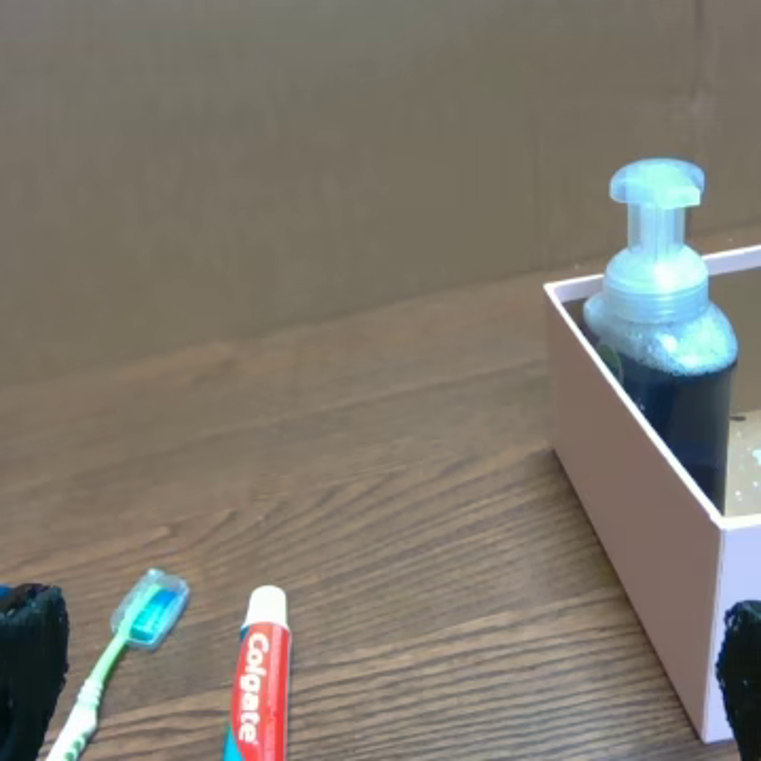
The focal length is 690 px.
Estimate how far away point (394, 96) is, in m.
0.54
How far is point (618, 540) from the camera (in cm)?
29.5
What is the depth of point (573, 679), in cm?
26.9
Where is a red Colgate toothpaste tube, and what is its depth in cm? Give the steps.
Pixel: (254, 728)
Endpoints: (238, 672), (289, 676)
Span in the image = √((289 - 238)² + (676 - 672)²) = 51 px
Physical span ≈ 2.0 cm
Depth = focal length × physical span / span in the image = 690 × 2.0 / 51 = 27.1 cm
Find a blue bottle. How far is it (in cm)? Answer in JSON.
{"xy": [664, 335], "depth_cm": 27.4}
